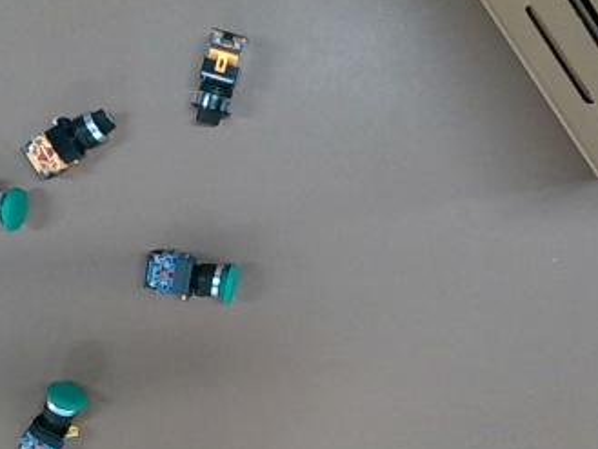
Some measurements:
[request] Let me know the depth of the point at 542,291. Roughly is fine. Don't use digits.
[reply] Sixty-five centimetres
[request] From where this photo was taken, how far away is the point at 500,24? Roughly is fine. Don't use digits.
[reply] Sixty-one centimetres
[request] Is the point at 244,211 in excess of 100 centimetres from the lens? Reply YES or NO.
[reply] NO
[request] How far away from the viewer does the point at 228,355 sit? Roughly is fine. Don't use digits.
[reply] Sixty-five centimetres
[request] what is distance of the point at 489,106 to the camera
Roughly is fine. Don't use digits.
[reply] Sixty-two centimetres
